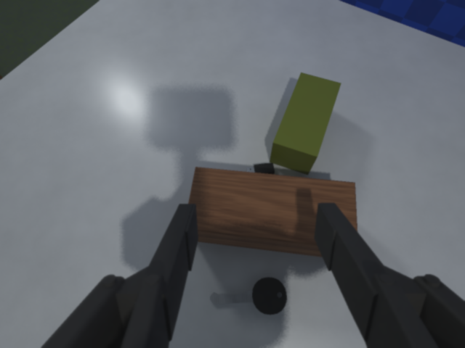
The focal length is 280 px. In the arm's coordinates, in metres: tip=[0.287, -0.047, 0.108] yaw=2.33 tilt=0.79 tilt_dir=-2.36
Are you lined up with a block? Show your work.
Block: at (265, 209)
Spot straight below the gripper: (254, 232)
Error right in the image ≈ 0.009 m
Error up in the image ≈ 0.016 m
Image right, in the arm's axes = (cos(yaw), sin(yaw)) = (cos(2.33), sin(2.33)) = (-0.688, 0.725)
Image up, in the arm's axes = (-sin(yaw), cos(yaw)) = (-0.725, -0.688)
Move = error right · image right + error up · image up = 0.009 · (-0.688, 0.725) + 0.016 · (-0.725, -0.688) = (-0.018, -0.004) m
Target = tip + move = (0.287, -0.047) + (-0.018, -0.004) = (0.269, -0.051) m
Length of the move = √((-0.018)² + (-0.004)²) = 0.018 m
Lined up (within 0.02 m)? 0.018 < 0.02, so yes
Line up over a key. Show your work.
Key: at (259, 296)
Spot straight below the gripper: (254, 232)
Error right in the image ≈ 0.003 m
Error up in the image ≈ -0.040 m
Image right, in the arm's axes = (cos(yaw), sin(yaw)) = (cos(2.33), sin(2.33)) = (-0.688, 0.725)
Image up, in the arm's axes = (-sin(yaw), cos(yaw)) = (-0.725, -0.688)
Move = error right · image right + error up · image up = 0.003 · (-0.688, 0.725) + (-0.040) · (-0.725, -0.688) = (0.027, 0.030) m
Target = tip + move = (0.287, -0.047) + (0.027, 0.030) = (0.314, -0.017) m
Length of the move = √(0.027² + 0.030²) = 0.040 m
Lined up to begin with (within 0.02 m)? 0.040 ≥ 0.02, so no
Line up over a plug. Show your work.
Plug: at (262, 168)
Spot straight below the gripper: (254, 232)
Error right in the image ≈ 0.012 m
Error up in the image ≈ 0.066 m
Image right, in the arm's axes = (cos(yaw), sin(yaw)) = (cos(2.33), sin(2.33)) = (-0.688, 0.725)
Image up, in the arm's axes = (-sin(yaw), cos(yaw)) = (-0.725, -0.688)
Move = error right · image right + error up · image up = 0.012 · (-0.688, 0.725) + 0.066 · (-0.725, -0.688) = (-0.056, -0.037) m
Target = tip + move = (0.287, -0.047) + (-0.056, -0.037) = (0.231, -0.084) m
Length of the move = √((-0.056)² + (-0.037)²) = 0.067 m
Lined up to begin with (within 0.02 m)? 0.067 ≥ 0.02, so no
